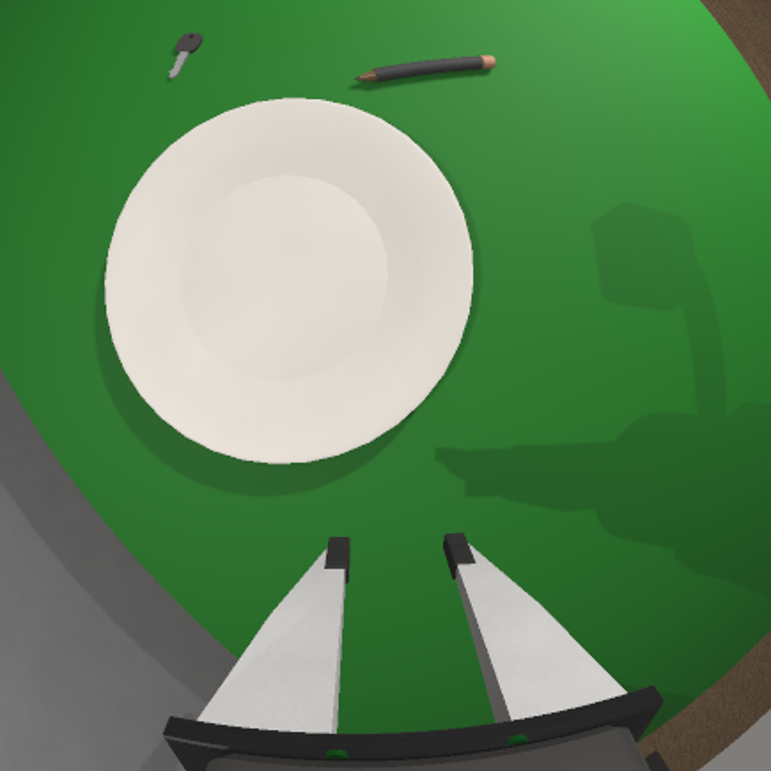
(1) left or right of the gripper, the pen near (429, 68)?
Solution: Right
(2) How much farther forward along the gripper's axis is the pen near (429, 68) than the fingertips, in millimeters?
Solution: 135mm
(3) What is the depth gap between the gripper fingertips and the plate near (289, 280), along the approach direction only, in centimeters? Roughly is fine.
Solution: 13cm
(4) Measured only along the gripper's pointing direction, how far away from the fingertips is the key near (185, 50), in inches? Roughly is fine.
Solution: 5in
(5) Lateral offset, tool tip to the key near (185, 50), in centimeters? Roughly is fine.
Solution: Left by 15cm
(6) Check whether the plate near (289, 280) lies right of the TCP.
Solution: No
